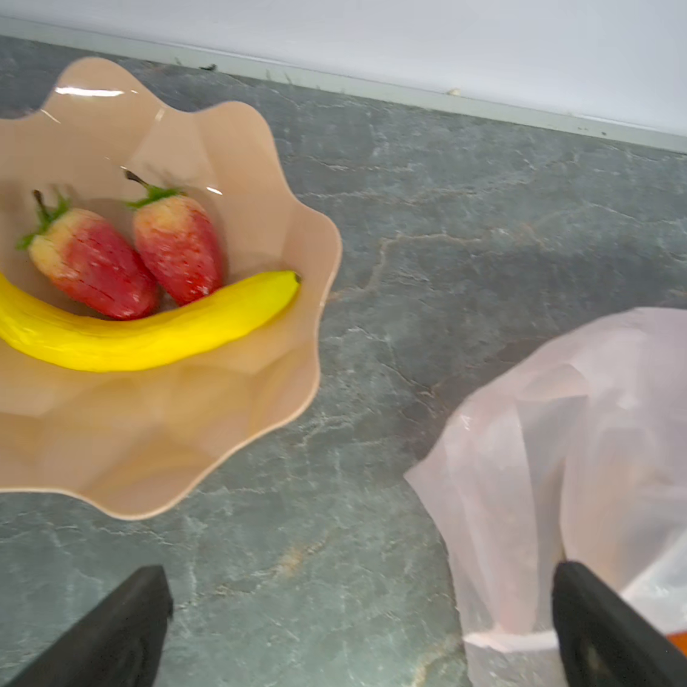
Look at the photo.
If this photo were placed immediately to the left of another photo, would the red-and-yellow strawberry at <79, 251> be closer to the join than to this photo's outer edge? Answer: no
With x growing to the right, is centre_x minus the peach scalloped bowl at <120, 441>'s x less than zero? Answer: no
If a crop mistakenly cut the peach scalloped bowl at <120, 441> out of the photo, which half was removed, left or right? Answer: left
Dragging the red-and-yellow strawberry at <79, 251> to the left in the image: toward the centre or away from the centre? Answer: away from the centre
